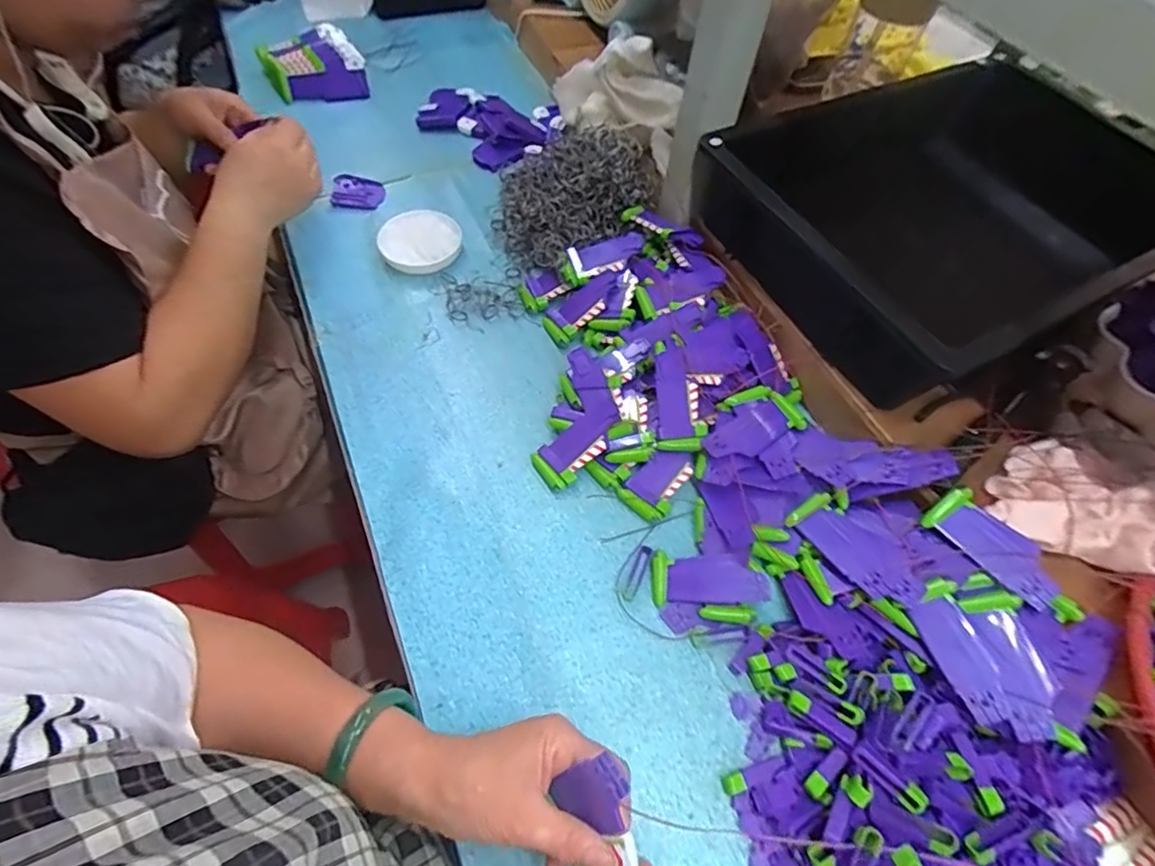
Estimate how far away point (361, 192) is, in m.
0.658
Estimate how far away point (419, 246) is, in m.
0.597
